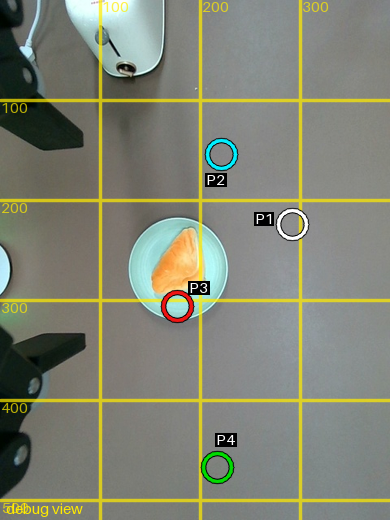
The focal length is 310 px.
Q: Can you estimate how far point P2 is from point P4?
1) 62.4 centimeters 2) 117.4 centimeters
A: 1) 62.4 centimeters
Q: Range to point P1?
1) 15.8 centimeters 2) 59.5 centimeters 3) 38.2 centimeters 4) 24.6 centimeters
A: 2) 59.5 centimeters
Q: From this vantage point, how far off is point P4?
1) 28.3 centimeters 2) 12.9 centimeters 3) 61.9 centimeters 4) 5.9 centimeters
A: 3) 61.9 centimeters
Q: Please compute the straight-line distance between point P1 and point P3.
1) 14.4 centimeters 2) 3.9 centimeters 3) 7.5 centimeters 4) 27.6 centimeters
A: 4) 27.6 centimeters
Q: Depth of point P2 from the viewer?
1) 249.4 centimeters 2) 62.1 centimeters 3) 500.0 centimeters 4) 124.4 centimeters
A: 2) 62.1 centimeters
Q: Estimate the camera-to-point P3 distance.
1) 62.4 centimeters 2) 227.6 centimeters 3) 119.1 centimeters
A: 1) 62.4 centimeters
